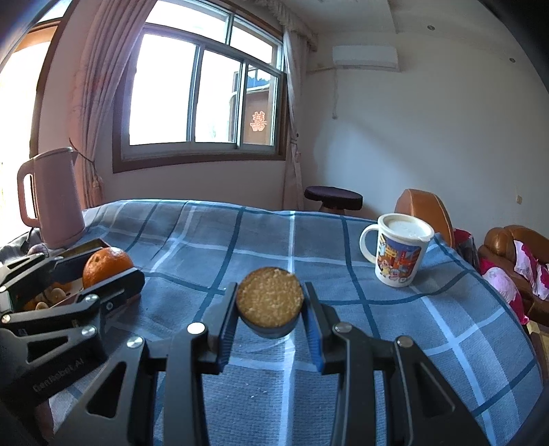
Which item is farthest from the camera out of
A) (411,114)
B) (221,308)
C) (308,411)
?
(411,114)

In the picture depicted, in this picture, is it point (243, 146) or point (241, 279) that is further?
point (243, 146)

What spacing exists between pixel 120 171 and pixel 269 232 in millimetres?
1118

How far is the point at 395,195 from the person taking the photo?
2.02 meters

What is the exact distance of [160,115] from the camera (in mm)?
1154

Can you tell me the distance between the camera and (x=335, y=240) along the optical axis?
0.38 m

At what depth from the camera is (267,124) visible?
7.095 feet

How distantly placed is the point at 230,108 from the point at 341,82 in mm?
1435

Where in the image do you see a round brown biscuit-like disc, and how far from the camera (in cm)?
(270,297), 10.0 cm

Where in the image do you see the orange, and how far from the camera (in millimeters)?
(106, 266), 110 millimeters

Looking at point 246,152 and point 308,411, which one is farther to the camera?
point 246,152

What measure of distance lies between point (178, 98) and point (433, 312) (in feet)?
5.71

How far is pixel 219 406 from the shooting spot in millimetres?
123

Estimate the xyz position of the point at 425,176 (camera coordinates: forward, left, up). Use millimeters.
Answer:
(1740, -1712, 633)

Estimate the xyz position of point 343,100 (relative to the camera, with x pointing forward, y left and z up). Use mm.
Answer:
(2013, -895, 1596)

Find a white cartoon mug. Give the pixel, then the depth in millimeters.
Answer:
(398, 250), 262 millimeters

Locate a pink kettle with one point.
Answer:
(51,199)

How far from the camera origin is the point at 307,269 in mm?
328

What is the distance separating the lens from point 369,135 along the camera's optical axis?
78.29 inches

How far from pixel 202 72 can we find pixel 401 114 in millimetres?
2039

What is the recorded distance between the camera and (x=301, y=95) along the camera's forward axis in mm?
2107
